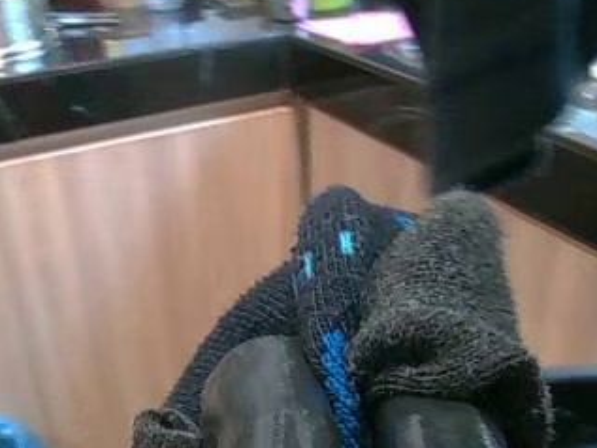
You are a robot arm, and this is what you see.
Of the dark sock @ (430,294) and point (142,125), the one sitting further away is point (142,125).
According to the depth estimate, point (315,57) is 108 centimeters from the camera.
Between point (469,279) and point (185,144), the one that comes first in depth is point (469,279).
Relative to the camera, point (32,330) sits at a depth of 110 centimeters.
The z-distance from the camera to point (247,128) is 113 centimeters.
